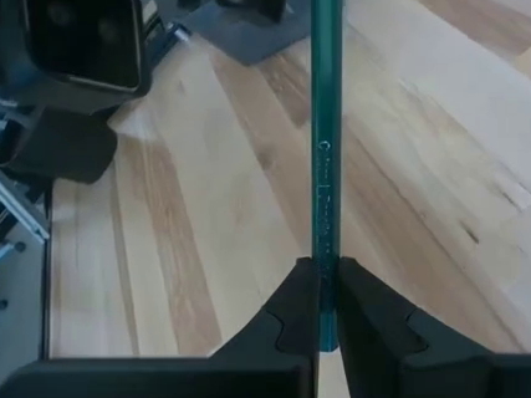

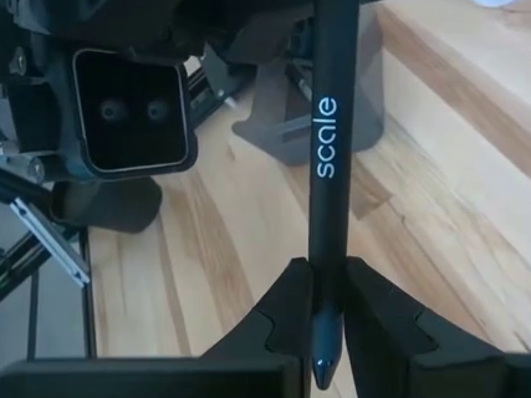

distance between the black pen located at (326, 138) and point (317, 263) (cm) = 3.1
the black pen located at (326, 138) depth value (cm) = 9.3
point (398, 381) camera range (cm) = 6.4
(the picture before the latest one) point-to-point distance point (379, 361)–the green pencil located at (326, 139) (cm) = 5.1
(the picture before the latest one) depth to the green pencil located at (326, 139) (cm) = 9.5
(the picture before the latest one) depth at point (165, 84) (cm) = 51.8
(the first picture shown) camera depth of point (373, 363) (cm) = 6.8
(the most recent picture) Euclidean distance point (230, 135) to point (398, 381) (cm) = 49.7
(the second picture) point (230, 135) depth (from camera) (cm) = 54.3
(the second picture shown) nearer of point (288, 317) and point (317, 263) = point (288, 317)
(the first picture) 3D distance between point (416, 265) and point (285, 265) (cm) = 9.6
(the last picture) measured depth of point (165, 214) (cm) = 55.4
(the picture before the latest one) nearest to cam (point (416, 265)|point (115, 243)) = point (416, 265)
